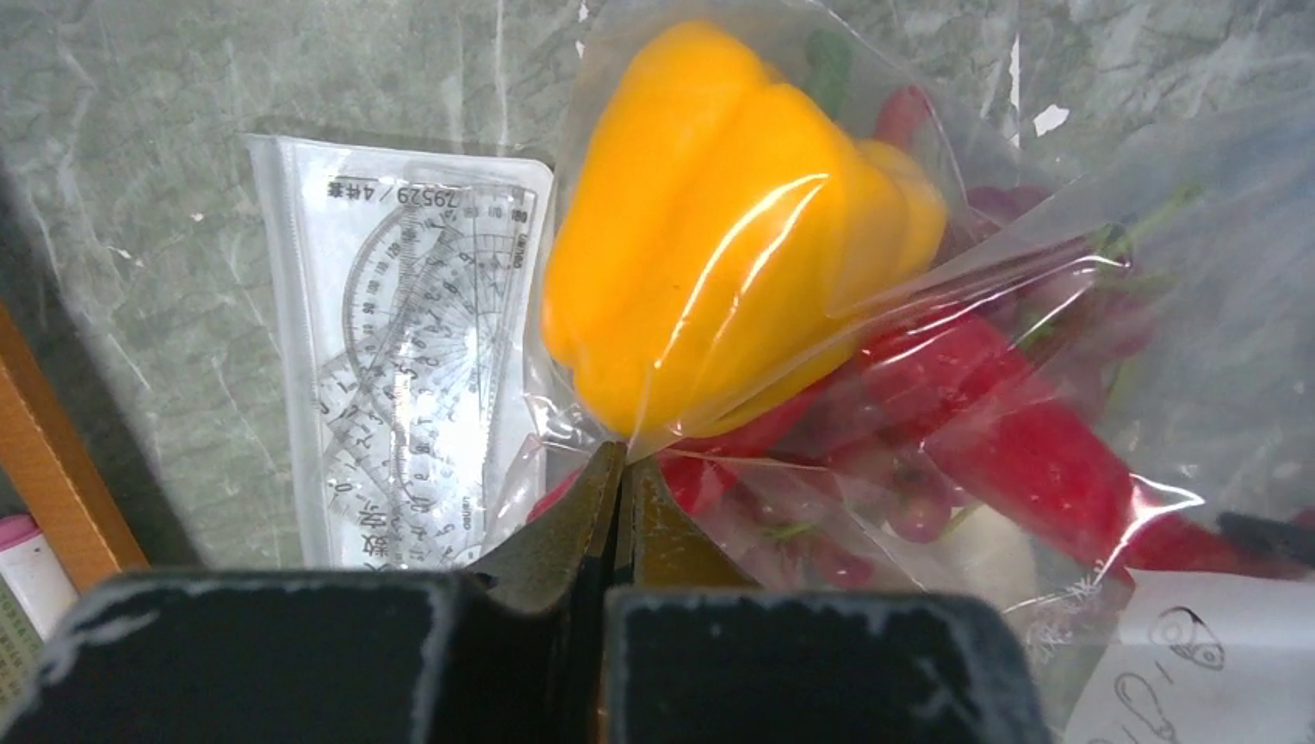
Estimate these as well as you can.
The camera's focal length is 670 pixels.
### If a scanner read the photo column by column starting from the right, which would it reach first: the yellow pepper at pixel (714, 217) or the protractor? Format: JSON
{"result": "the yellow pepper"}

### Which side of the yellow pepper at pixel (714, 217), left or right, should a spoon go if it must sit between the yellow pepper at pixel (714, 217) and the protractor in the picture? Format: JSON
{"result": "left"}

### Which of the protractor or the yellow pepper at pixel (714, 217) has the larger y coordinate if y increases downward in the image? Format: JSON
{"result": "the protractor"}

### Would a camera move just long enough to touch the yellow pepper at pixel (714, 217) be too short to touch the protractor? Format: JSON
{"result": "yes"}

### Using a camera frame where z increases straight out from the lens, is the z value of the yellow pepper at pixel (714, 217) smaller than that of the protractor? Format: JSON
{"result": "yes"}

